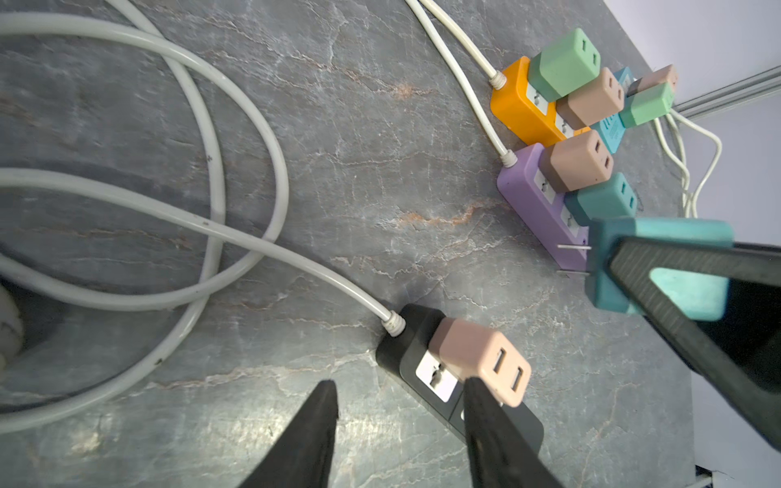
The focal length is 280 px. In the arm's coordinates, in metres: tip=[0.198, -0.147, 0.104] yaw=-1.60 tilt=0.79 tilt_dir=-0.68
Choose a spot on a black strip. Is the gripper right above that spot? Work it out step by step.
Black strip: pixel (408, 338)
Spot straight below the gripper: (313, 344)
Offset right in the image ~ 0.053 m
Offset up in the image ~ 0.003 m
Image right, in the arm's axes = (cos(yaw), sin(yaw)) = (cos(-1.60), sin(-1.60)) = (-0.029, -1.000)
Image up, in the arm's axes = (-sin(yaw), cos(yaw)) = (1.000, -0.029)
Move = offset right * image right + offset up * image up = 0.053 * (-0.029, -1.000) + 0.003 * (1.000, -0.029) = (0.001, -0.053) m
Goal = tip + move = (0.198, -0.147) + (0.001, -0.053) = (0.199, -0.200) m
Length of the move = sqrt(0.001**2 + (-0.053)**2) = 0.053 m
Lined up (within 0.02 m)? 0.053 >= 0.02, so no
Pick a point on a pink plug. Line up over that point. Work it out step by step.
Pink plug: pixel (481, 363)
Spot straight below the gripper: (313, 344)
Offset right in the image ~ 0.065 m
Offset up in the image ~ -0.003 m
Image right, in the arm's axes = (cos(yaw), sin(yaw)) = (cos(-1.60), sin(-1.60)) = (-0.029, -1.000)
Image up, in the arm's axes = (-sin(yaw), cos(yaw)) = (1.000, -0.029)
Move = offset right * image right + offset up * image up = 0.065 * (-0.029, -1.000) + (-0.003) * (1.000, -0.029) = (-0.005, -0.065) m
Goal = tip + move = (0.198, -0.147) + (-0.005, -0.065) = (0.193, -0.212) m
Length of the move = sqrt((-0.005)**2 + (-0.065)**2) = 0.065 m
Lined up before moving (within 0.02 m)? 0.065 >= 0.02, so no
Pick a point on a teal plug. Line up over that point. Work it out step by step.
Teal plug: pixel (659, 230)
Spot straight below the gripper: (313, 344)
Offset right in the image ~ 0.105 m
Offset up in the image ~ 0.057 m
Image right, in the arm's axes = (cos(yaw), sin(yaw)) = (cos(-1.60), sin(-1.60)) = (-0.029, -1.000)
Image up, in the arm's axes = (-sin(yaw), cos(yaw)) = (1.000, -0.029)
Move = offset right * image right + offset up * image up = 0.105 * (-0.029, -1.000) + 0.057 * (1.000, -0.029) = (0.054, -0.107) m
Goal = tip + move = (0.198, -0.147) + (0.054, -0.107) = (0.252, -0.254) m
Length of the move = sqrt(0.054**2 + (-0.107)**2) = 0.120 m
Lined up before moving (within 0.02 m)? 0.120 >= 0.02, so no
